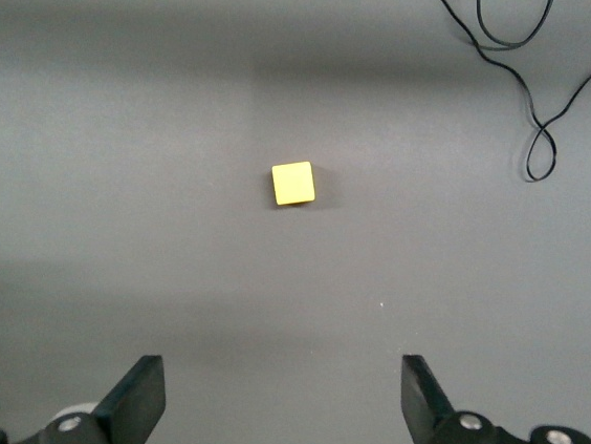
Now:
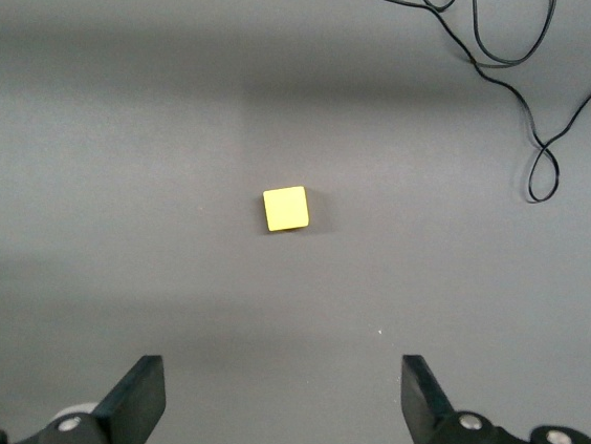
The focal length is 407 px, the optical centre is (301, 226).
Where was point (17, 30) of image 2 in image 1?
[33, 8]
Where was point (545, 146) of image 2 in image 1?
[543, 127]
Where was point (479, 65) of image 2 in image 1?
[481, 48]
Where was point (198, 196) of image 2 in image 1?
[208, 172]
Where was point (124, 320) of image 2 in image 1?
[135, 291]
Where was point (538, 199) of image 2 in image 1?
[535, 179]
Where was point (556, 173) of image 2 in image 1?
[554, 153]
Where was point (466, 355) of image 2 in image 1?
[464, 327]
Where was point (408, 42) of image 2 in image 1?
[413, 24]
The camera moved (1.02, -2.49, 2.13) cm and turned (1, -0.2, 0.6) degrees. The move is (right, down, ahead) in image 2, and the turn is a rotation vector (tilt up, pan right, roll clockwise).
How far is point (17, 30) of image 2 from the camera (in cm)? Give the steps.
Same point in image 1: (33, 8)
Lens distortion: small
Without the rotation = (33, 8) rotated by (-1, 0.2, -0.6) degrees = (35, 20)
Parallax in x = 35 - 17 = 18 px
Pixels from centre = 35 - 301 = -266 px
Depth = (focal length × move right - pixels from centre × move ahead) / parallax = (407 × 1.02 - (-266) × 2.13) / 18 = (415.14 - (-566.58)) / 18 = 981.72 / 18 = 54.5 cm
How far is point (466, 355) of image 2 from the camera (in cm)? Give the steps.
Same point in image 1: (464, 327)
Lens distortion: small
Without the rotation = (464, 327) rotated by (-1, 0.2, -0.6) degrees = (467, 333)
Parallax in y = 333 - 355 = -22 px
Pixels from centre = 333 - 226 = 107 px
Depth = (focal length × move down - pixels from centre × move ahead) / parallax = (407 × (-2.49) - 107 × 2.13) / (-22) = (-1013.43 - 227.91) / (-22) = -1241.34 / (-22) = 56.4 cm
